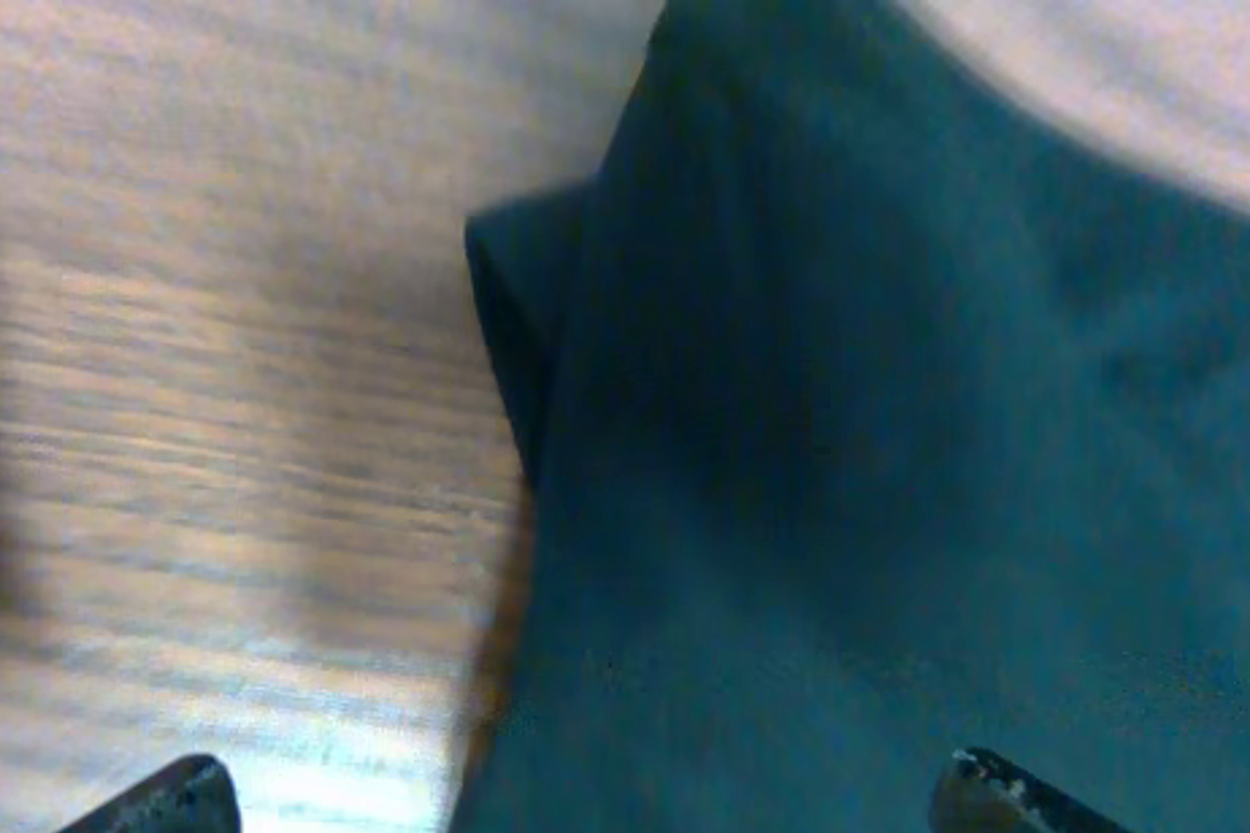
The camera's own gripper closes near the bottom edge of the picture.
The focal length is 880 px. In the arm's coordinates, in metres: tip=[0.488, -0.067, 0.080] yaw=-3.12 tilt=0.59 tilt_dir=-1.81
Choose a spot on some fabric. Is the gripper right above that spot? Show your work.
Fabric: pixel (980, 428)
Where the gripper would land: (511, 697)
Gap right in the picture ≈ 0.104 m
Gap up in the picture ≈ 0.059 m
Picture right, in the arm's axes = (cos(yaw), sin(yaw)) = (cos(-3.12), sin(-3.12)) = (-1.000, -0.022)
Picture up, in the arm's axes = (-sin(yaw), cos(yaw)) = (0.022, -1.000)
Move = gap right × picture right + gap up × picture up = 0.104 × (-1.000, -0.022) + 0.059 × (0.022, -1.000) = (-0.103, -0.061) m
Goal = tip + move = (0.488, -0.067) + (-0.103, -0.061) = (0.385, -0.128) m
Distance to move = √((-0.103)² + (-0.061)²) = 0.120 m
Lined up (within 0.02 m)? 0.120 ≥ 0.02, so no
